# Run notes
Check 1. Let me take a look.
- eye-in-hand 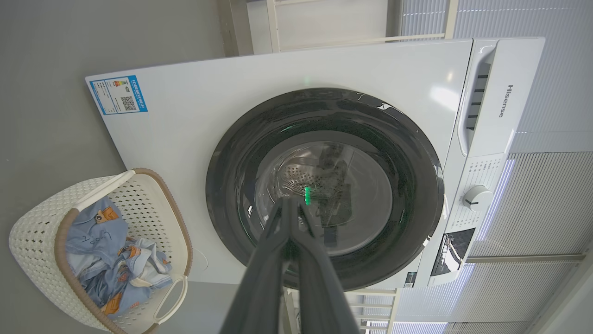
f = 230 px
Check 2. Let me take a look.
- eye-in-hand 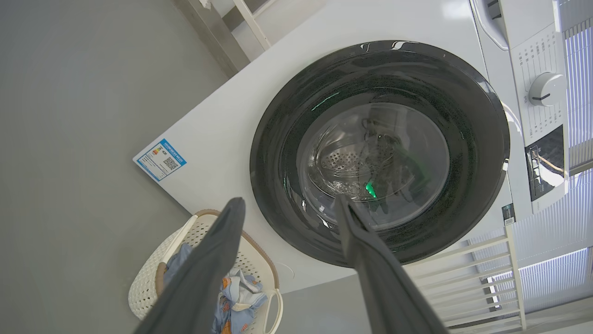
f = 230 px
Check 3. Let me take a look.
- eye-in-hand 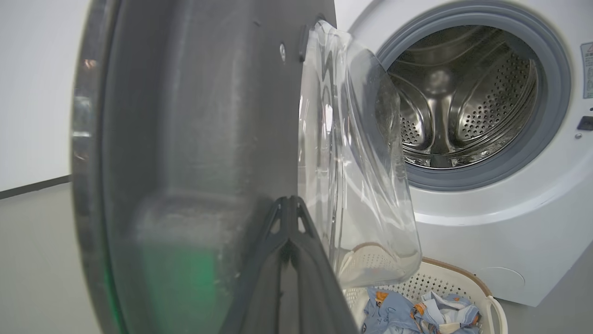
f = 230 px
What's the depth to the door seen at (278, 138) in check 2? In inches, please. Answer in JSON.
{"answer_in": 16.0}

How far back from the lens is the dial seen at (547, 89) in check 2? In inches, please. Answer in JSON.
{"answer_in": 13.4}

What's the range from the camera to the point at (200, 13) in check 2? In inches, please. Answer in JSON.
{"answer_in": 36.2}

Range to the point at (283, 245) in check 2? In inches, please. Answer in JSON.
{"answer_in": 23.5}

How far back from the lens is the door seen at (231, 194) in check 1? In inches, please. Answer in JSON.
{"answer_in": 18.1}

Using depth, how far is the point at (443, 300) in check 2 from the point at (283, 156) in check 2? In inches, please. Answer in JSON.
{"answer_in": 82.5}

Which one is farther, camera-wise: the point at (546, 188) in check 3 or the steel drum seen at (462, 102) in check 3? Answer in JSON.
{"answer": "steel drum seen at (462, 102) in check 3"}

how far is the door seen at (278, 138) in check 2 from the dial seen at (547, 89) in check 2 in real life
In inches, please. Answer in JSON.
{"answer_in": 17.4}

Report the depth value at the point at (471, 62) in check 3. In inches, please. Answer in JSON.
{"answer_in": 22.1}

